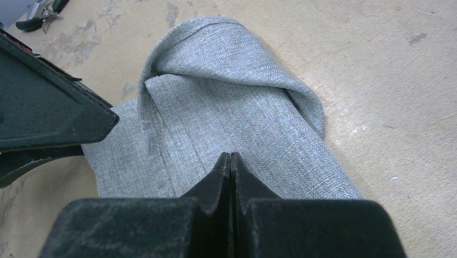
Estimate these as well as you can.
Prompt: How far apart are the jaw tips and the cloth at (219, 103)?
Response: The gap is 3.8 centimetres.

